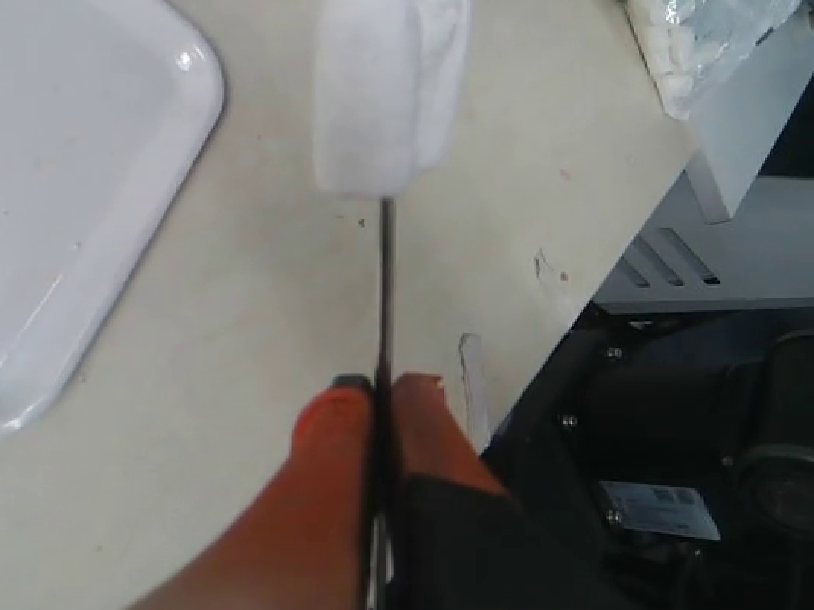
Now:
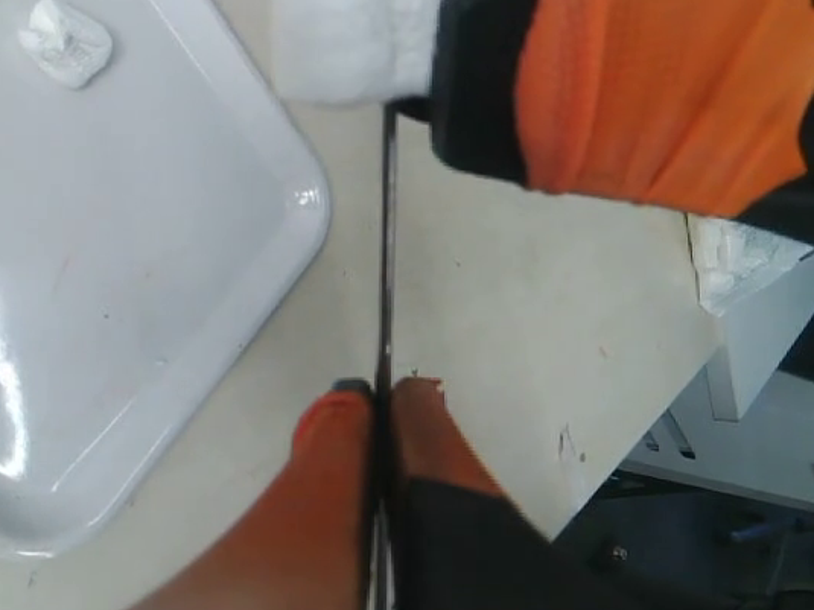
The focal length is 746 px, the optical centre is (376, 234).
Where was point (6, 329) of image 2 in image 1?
out of view
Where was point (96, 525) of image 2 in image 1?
[45, 402]
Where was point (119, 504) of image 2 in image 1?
[64, 380]
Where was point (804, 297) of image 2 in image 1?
[782, 90]
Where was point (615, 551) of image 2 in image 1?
[607, 351]
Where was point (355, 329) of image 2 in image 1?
[283, 187]
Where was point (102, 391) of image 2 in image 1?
[18, 280]
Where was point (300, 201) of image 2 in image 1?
[184, 67]
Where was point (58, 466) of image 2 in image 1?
out of view
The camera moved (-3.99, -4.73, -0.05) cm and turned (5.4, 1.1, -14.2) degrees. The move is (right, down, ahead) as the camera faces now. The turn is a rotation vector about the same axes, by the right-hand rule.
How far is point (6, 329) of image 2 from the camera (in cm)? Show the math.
In image 1: out of view, so can't triangulate
Depth by eye ~ 24.7 cm
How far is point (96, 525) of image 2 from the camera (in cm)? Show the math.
In image 1: (45, 402)
Lens distortion: small
Without the rotation = (45, 402) rotated by (-5.4, -1.1, 14.2) degrees = (-20, 387)
Disparity in y = 387 - 525 = -138 px
Pixels from centre = 387 - 234 = 153 px
Depth = (focal length * move down - pixels from centre * move ahead) / disparity = (746 * (-4.73) - 153 * (-0.05)) / (-138) = (-3528.58 - (-7.65)) / (-138) = -3520.93 / (-138) = 25.5 cm
